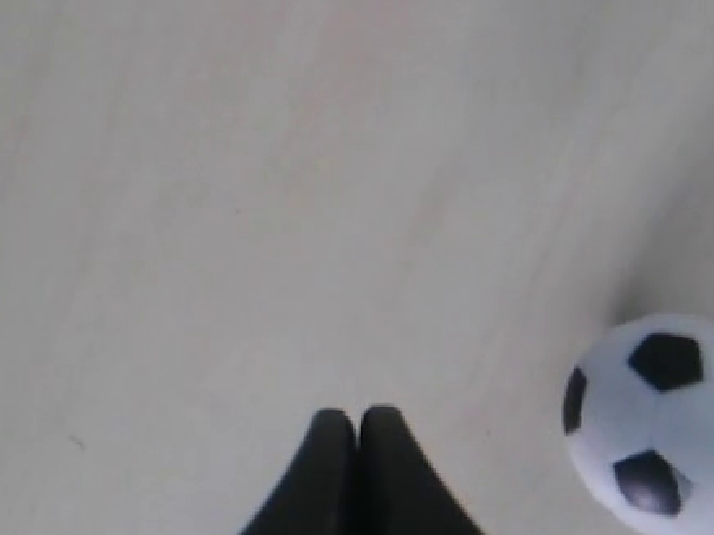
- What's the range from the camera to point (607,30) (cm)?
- Somewhere near 13.0 cm.
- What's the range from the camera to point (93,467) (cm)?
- It's about 16.0 cm away.
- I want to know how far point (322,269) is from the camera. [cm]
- Approximately 14.5 cm.
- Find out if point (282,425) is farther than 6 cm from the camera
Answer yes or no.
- Yes.
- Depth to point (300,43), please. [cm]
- About 13.3 cm.
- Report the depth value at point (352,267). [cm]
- I'd say 14.5 cm.
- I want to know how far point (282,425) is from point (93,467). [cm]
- Roughly 3.9 cm in a straight line.
